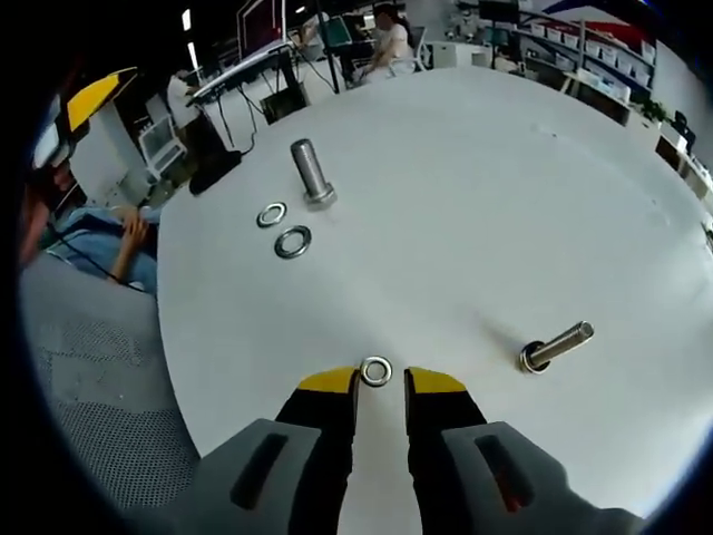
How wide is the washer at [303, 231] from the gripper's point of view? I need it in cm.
3.3 cm

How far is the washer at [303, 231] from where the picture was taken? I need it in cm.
19.0 cm

